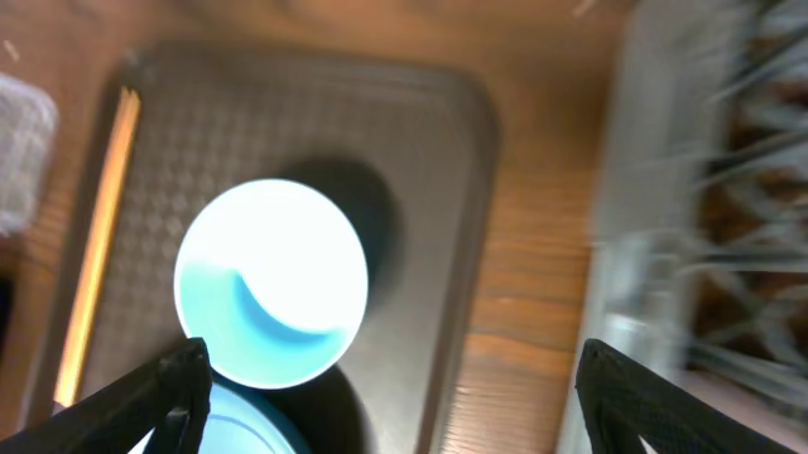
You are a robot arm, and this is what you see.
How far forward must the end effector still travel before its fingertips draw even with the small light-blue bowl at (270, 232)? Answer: Approx. 18.7 cm
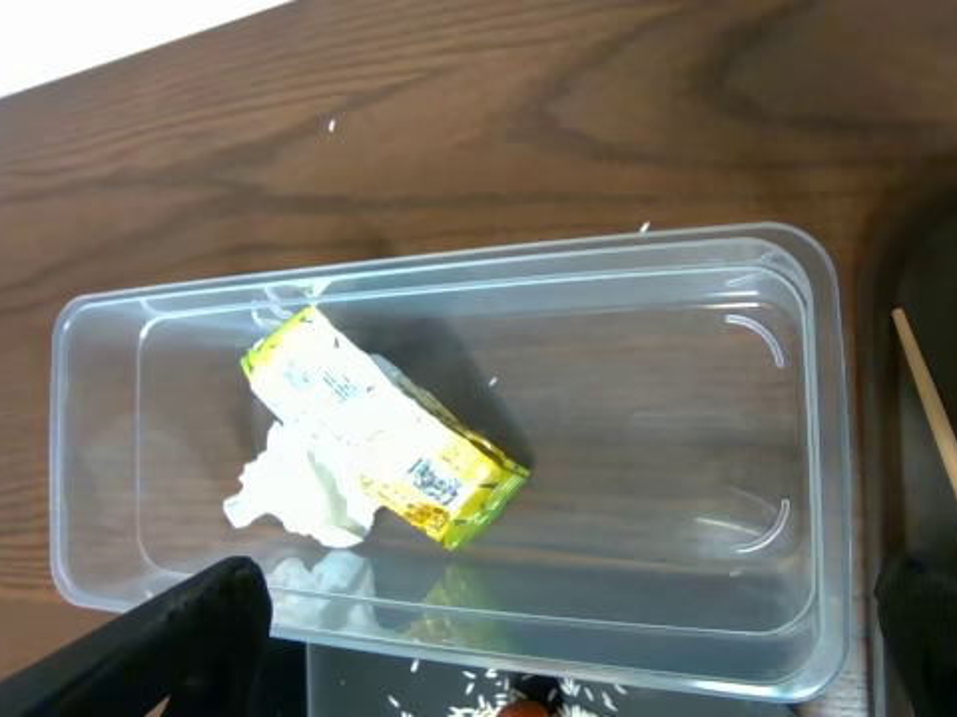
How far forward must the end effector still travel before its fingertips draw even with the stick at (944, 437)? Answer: Approx. 13.9 cm
